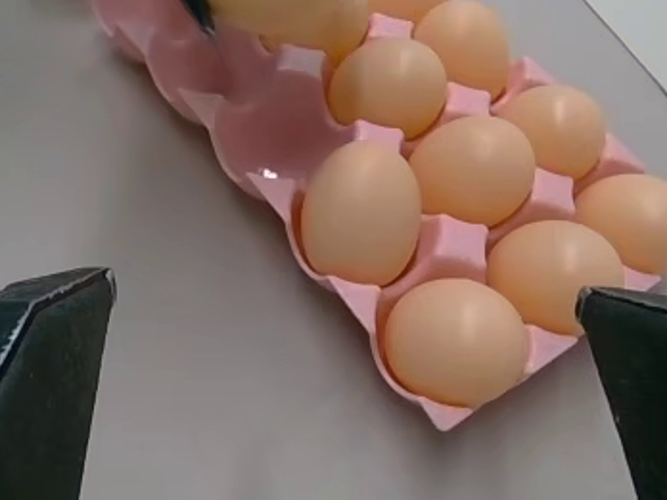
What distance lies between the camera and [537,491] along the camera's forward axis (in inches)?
9.37

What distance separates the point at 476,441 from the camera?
0.24m

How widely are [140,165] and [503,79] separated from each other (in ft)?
0.48

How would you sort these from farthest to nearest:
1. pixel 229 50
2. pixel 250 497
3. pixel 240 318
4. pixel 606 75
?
pixel 606 75 > pixel 229 50 > pixel 240 318 > pixel 250 497

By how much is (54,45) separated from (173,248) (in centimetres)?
11.8

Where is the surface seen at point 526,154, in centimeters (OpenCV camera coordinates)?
(6.6, -3.3, 26.4)

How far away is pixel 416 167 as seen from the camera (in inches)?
10.59

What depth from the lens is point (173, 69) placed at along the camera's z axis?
0.936 feet

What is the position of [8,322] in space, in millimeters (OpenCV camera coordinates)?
(-31, 7, 71)

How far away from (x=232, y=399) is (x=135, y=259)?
6.3cm

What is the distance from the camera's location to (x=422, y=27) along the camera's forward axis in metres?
0.31

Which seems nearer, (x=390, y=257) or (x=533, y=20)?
(x=390, y=257)

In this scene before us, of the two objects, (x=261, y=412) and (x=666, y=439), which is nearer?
(x=666, y=439)

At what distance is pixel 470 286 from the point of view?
23.4 centimetres

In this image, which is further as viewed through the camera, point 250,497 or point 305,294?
point 305,294

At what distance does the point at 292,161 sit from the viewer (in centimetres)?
27.2

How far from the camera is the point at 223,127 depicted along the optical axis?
10.39 inches

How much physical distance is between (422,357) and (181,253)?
3.77 inches

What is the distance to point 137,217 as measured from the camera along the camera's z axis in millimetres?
272

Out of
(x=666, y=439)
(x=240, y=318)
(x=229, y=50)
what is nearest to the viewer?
(x=666, y=439)

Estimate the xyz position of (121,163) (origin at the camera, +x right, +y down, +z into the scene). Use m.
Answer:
(-0.081, -0.033, 0.285)

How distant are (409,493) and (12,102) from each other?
211 millimetres

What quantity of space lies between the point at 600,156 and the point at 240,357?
0.15 metres
